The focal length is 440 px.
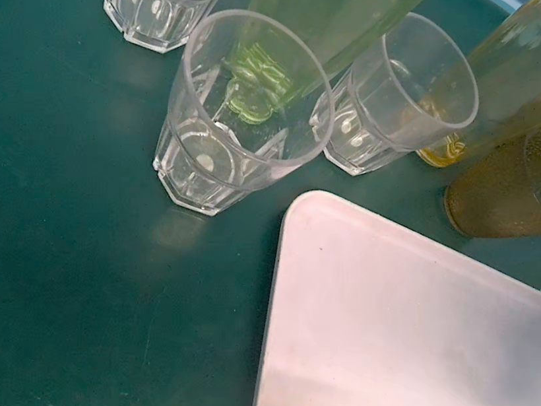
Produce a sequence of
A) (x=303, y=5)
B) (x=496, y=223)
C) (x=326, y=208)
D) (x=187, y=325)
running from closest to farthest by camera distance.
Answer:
(x=303, y=5)
(x=187, y=325)
(x=326, y=208)
(x=496, y=223)

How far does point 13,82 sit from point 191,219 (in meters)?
0.12

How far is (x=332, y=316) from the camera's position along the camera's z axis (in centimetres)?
29.4

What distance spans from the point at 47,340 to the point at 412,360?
0.23m

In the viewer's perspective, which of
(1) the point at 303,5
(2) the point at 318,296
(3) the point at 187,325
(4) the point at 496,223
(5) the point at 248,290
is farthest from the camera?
(4) the point at 496,223

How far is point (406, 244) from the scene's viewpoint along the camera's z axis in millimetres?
343

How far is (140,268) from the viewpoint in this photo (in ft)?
0.80

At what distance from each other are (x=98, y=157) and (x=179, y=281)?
3.22 inches

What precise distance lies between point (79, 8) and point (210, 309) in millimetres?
195

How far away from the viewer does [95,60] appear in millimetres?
267

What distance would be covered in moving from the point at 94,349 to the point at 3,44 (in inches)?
6.60

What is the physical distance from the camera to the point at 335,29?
0.23 meters

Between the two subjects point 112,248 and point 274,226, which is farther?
point 274,226

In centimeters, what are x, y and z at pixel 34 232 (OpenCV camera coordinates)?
(-12.2, 1.4, 22.3)

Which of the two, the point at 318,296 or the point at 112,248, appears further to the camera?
the point at 318,296

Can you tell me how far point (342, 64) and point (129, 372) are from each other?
0.20 metres

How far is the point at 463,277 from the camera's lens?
36.6 centimetres

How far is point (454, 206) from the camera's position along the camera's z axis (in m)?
0.37

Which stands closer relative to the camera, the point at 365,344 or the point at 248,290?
the point at 248,290

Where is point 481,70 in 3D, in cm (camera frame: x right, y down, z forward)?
(15.1, -9.0, 32.2)

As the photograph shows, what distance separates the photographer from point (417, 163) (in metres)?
0.39

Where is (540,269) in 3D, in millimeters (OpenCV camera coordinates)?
(244, 55, 421)

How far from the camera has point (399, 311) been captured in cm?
32.3
